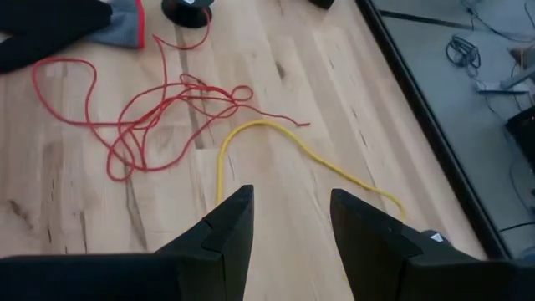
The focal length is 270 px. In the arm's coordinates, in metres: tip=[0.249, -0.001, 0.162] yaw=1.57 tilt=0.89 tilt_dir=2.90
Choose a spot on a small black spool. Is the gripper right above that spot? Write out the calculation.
Small black spool: pixel (185, 17)
Spot straight below the gripper: (227, 254)
Gap right in the picture ≈ -0.084 m
Gap up in the picture ≈ 0.295 m
Picture right, in the arm's axes = (cos(yaw), sin(yaw)) = (cos(1.57), sin(1.57)) = (0.001, 1.000)
Picture up, in the arm's axes = (-sin(yaw), cos(yaw)) = (-1.000, 0.001)
Move = gap right × picture right + gap up × picture up = -0.084 × (0.001, 1.000) + 0.295 × (-1.000, 0.001) = (-0.295, -0.084) m
New position = tip + move = (0.249, -0.001) + (-0.295, -0.084) = (-0.046, -0.085) m
Distance to move = √((-0.295)² + (-0.084)²) = 0.307 m
Lined up (within 0.02 m)? 0.307 ≥ 0.02, so no
